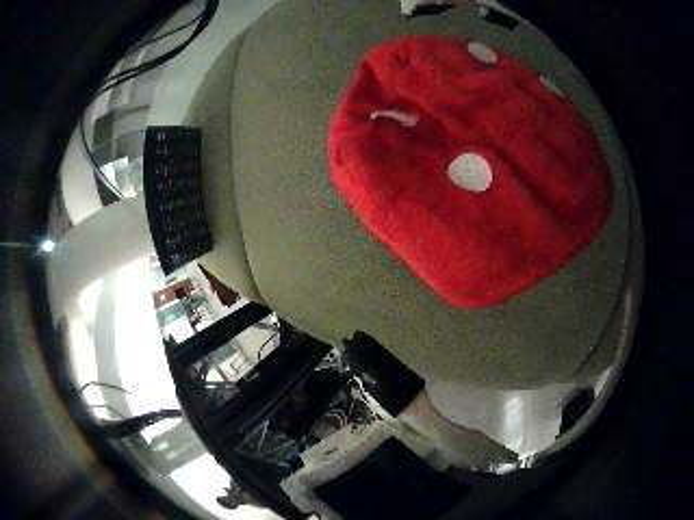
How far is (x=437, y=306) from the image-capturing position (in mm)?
120

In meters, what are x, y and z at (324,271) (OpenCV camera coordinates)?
(-0.023, 0.018, 0.173)

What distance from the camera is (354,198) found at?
0.060m

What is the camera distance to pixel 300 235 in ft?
0.567

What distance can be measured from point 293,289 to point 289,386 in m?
0.190

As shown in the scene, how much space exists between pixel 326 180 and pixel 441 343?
0.184 meters

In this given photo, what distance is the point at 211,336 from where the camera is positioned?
309mm

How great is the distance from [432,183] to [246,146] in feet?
0.814

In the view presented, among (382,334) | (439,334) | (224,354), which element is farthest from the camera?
(224,354)

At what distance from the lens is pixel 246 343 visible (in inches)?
105.20

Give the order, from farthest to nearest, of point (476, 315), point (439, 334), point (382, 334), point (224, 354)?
point (224, 354)
point (382, 334)
point (439, 334)
point (476, 315)

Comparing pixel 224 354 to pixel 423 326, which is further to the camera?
pixel 224 354

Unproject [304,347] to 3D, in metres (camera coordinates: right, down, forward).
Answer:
(-0.084, 0.191, 0.301)

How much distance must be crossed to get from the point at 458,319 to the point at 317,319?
172 millimetres

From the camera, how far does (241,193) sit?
0.214 m

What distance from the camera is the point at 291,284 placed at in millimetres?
217

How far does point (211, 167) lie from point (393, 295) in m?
0.409

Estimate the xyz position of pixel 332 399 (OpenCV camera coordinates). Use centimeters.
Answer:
(-4.1, 46.5, 40.8)

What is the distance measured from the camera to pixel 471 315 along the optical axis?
0.105 m

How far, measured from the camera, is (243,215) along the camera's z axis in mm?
228

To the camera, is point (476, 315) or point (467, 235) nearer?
point (467, 235)

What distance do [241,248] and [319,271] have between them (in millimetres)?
193
